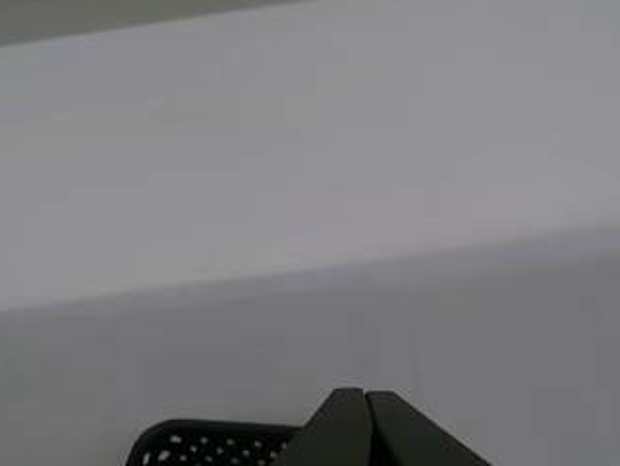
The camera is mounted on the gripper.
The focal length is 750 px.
[request] what is distance of the point at (x=116, y=198) to the camera
(Unit: inches) Number only.
[reply] 21.7
[request] Does the point at (x=93, y=269) lie farther from the camera than the point at (x=344, y=49)? True or false?
[reply] true
[request] What's the depth of the point at (x=524, y=426) in this frame? (Unit: inches) Number only.
[reply] 20.2
